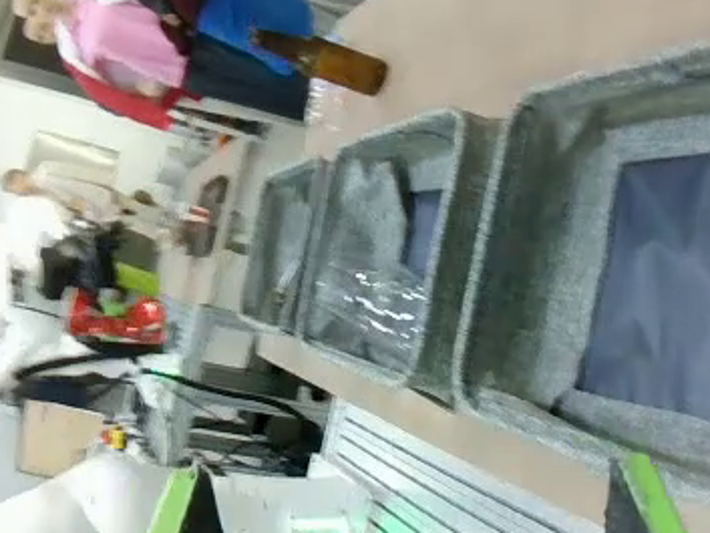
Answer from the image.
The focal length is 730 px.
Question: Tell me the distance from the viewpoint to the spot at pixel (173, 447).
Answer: 238.7 centimeters

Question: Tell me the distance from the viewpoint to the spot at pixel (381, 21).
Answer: 105.0 centimeters

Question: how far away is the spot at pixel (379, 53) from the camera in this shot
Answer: 101.6 centimeters

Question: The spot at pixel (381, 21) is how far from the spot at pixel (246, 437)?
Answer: 194.1 centimeters

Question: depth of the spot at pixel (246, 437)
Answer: 265.1 centimeters

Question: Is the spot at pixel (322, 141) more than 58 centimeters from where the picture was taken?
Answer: Yes

